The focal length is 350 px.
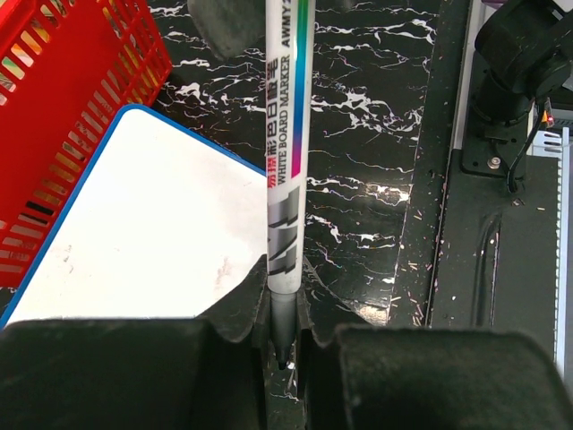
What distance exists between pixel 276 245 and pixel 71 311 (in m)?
0.300

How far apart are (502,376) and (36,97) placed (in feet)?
1.459

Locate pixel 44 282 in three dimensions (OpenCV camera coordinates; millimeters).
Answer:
(-215, 57, 305)

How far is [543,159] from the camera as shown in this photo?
1.357ft

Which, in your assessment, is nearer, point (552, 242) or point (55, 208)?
point (552, 242)

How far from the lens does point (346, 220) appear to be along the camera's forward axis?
431 mm

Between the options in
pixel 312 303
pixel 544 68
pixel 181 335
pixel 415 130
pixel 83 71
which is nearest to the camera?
pixel 181 335

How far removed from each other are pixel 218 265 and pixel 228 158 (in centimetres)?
12.1

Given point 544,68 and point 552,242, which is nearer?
point 544,68

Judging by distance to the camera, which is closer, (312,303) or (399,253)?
(312,303)

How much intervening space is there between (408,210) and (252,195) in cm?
19.3

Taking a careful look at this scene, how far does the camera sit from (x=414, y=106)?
0.470 meters

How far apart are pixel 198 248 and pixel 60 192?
20.0cm

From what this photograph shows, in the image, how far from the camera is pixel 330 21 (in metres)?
0.546

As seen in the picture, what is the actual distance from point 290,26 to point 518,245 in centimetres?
41.2

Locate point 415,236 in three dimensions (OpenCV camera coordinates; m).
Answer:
(0.154, 0.022, 0.418)

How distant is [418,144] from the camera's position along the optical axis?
463 mm

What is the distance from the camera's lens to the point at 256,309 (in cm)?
8.8

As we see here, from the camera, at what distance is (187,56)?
0.568m

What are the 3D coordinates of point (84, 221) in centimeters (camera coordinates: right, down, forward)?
(-19.0, 0.3, 32.4)

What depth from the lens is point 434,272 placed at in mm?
396

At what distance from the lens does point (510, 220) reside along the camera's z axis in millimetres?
396

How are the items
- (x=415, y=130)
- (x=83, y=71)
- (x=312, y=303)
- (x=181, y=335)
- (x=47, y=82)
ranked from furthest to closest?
1. (x=415, y=130)
2. (x=83, y=71)
3. (x=47, y=82)
4. (x=312, y=303)
5. (x=181, y=335)
